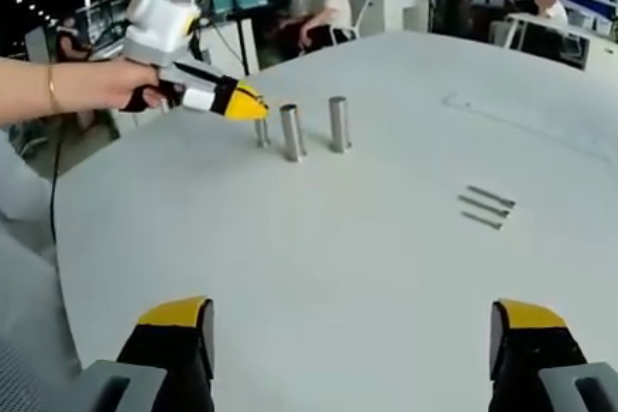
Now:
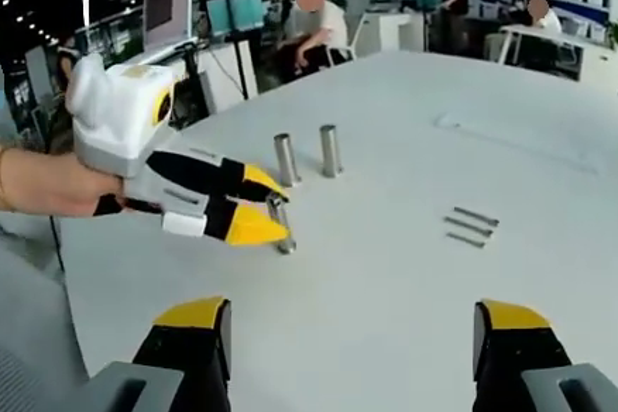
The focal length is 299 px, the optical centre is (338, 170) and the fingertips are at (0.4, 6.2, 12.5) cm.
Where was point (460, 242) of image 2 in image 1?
[476, 223]
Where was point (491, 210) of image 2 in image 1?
[507, 191]
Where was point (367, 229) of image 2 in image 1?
[377, 206]
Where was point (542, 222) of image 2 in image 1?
[557, 206]
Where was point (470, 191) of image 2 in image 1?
[484, 171]
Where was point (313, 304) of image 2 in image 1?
[317, 285]
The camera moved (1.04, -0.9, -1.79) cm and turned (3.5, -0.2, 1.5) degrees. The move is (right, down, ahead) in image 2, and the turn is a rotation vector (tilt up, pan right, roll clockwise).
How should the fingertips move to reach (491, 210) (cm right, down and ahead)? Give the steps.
In image 1: (507, 191)
Lens distortion: too large to triangulate
Estimated depth: about 29.1 cm
Right of the camera: about 16.6 cm
Down from the camera: about 4.4 cm
Offset = (right, down, depth) - fingertips = (16.6, 4.4, 29.1) - (0.4, 6.2, 12.5) = (16.2, -1.8, 16.6) cm
If I closed now, would that point be between the fingertips? no
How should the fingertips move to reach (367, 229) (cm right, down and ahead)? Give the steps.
In image 1: (377, 206)
Lens distortion: small
Without the rotation = (377, 206) rotated by (-3.5, 0.2, -1.5) degrees = (380, 224)
Shift in x = 380 - 367 = 13 px
Pixels from centre = 380 - 338 = 42 px
Depth = (focal length * move right - pixels from centre * move ahead) / shift = (299 * 1.04 - 42 * (-1.79)) / 13 = (310.96 - (-75.18)) / 13 = 386.14 / 13 = 29.7 cm
Right of the camera: about 3.0 cm
Down from the camera: about 6.0 cm
Offset = (right, down, depth) - fingertips = (3.0, 6.0, 29.7) - (0.4, 6.2, 12.5) = (2.6, -0.2, 17.2) cm
If I closed now, would that point be between the fingertips? no
